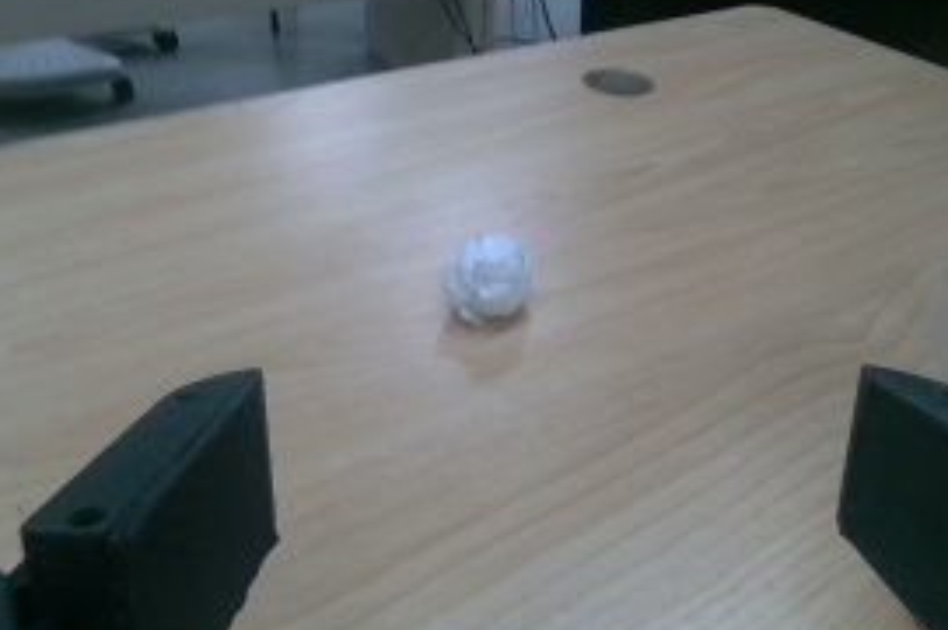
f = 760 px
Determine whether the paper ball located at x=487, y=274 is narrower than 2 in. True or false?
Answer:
true
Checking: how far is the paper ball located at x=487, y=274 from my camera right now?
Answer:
approx. 30 cm
